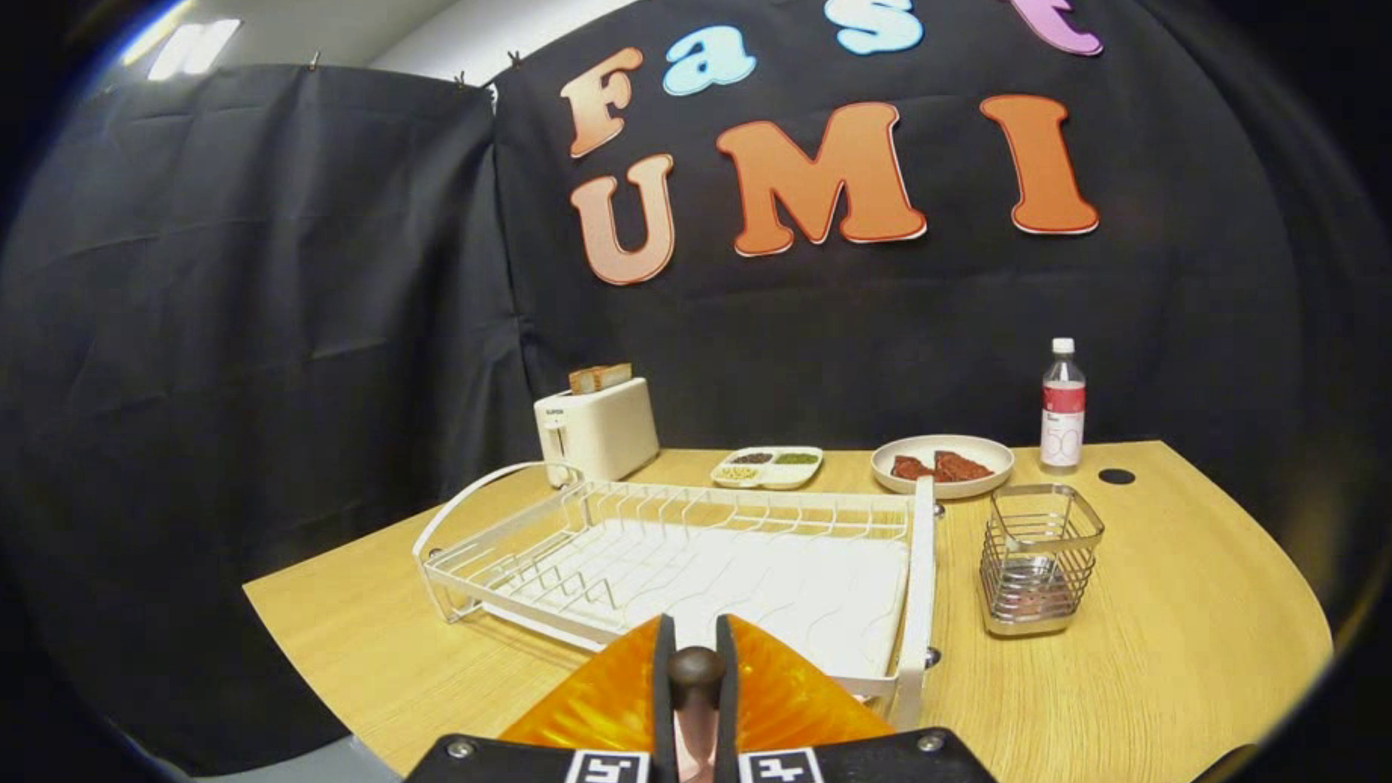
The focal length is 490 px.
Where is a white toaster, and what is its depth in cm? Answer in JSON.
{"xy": [593, 425], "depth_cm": 71.0}
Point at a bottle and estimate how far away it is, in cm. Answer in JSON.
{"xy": [1063, 387], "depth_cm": 49.0}
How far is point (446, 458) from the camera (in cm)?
108.4
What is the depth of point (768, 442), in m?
0.936
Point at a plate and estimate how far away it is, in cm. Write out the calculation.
Position in the image: (774, 475)
Endpoints: (715, 467), (818, 467)
Span in pixels = 818 - 715 = 103 px
True span ~ 15.3 cm
Distance from the camera = focal length * true span / span in pixels = 490 * 15.3 / 103 = 72.8 cm
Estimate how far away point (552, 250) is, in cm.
109.6
